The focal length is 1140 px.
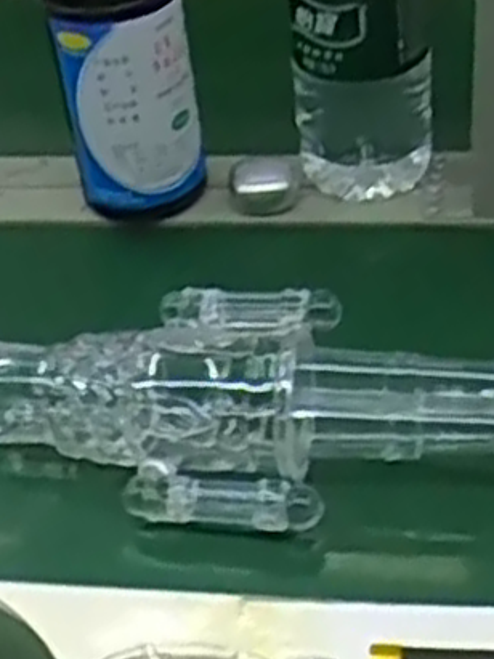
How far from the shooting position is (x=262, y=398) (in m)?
0.564

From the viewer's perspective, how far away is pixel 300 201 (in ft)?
2.563

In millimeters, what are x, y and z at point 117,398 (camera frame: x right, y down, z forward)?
(-65, 34, 574)

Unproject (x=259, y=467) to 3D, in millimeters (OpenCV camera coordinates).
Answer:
(6, 69, 572)

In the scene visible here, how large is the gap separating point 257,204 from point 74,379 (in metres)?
0.237

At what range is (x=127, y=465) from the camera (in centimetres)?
58.0

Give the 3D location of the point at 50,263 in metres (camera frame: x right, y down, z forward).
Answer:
(-0.136, -0.046, 0.790)

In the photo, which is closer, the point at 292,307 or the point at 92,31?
the point at 292,307

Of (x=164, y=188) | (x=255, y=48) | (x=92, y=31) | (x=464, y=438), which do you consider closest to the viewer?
(x=464, y=438)

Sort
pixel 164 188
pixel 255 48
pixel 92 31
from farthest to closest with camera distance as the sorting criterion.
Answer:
pixel 255 48, pixel 164 188, pixel 92 31

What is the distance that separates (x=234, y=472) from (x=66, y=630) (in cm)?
11.1

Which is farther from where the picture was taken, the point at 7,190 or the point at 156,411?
the point at 7,190

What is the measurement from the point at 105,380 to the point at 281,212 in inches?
9.64

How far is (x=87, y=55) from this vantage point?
694 mm

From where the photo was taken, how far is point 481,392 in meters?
0.581

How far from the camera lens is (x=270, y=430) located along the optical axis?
569 millimetres

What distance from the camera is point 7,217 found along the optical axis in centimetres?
80.7

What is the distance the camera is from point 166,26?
700 mm

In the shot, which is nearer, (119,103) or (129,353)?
(129,353)

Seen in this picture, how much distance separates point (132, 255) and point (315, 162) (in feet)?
0.464

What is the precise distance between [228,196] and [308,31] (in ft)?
0.421

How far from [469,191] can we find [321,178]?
0.105 meters

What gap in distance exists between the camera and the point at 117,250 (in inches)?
30.47
